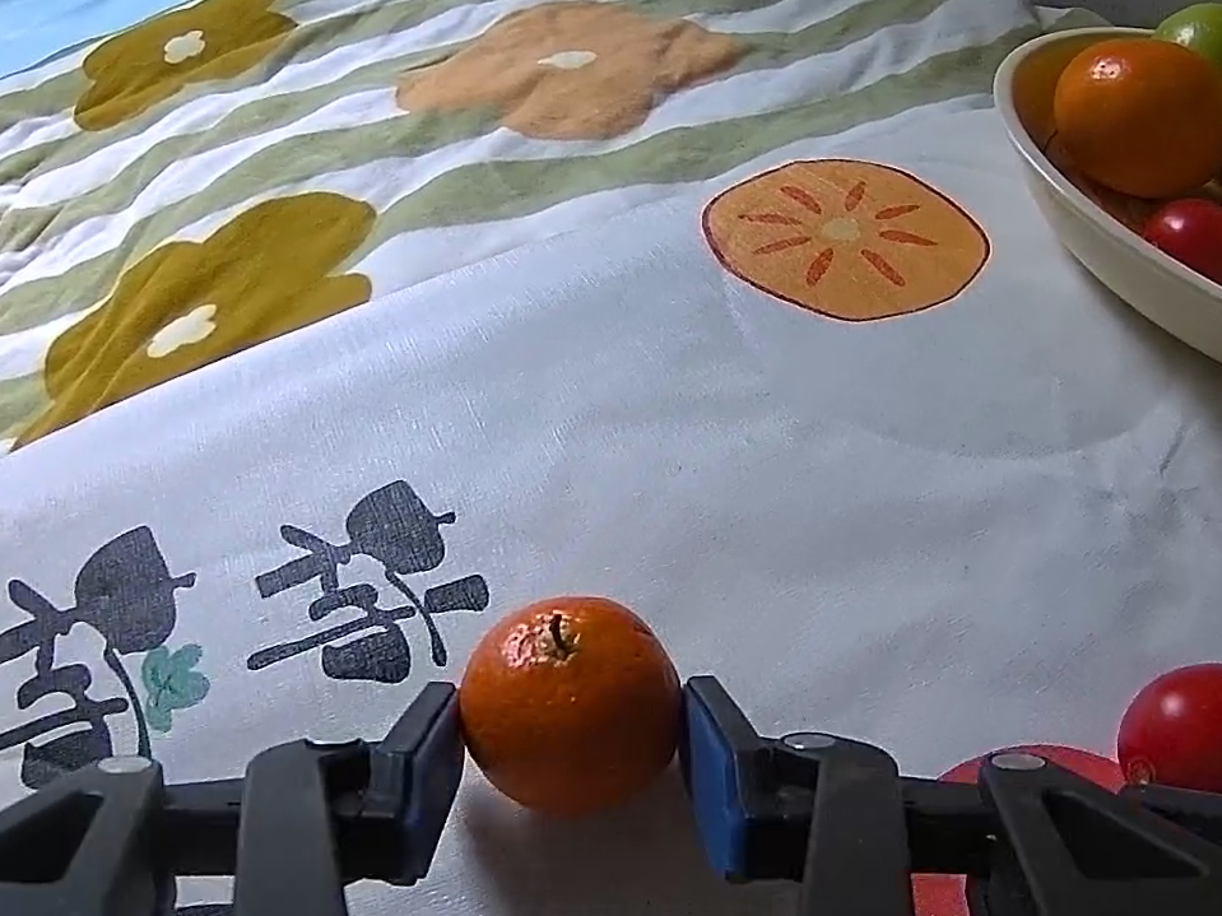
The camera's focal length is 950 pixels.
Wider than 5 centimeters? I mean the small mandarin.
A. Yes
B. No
B
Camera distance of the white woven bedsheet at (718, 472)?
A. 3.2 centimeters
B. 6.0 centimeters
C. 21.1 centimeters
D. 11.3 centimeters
C
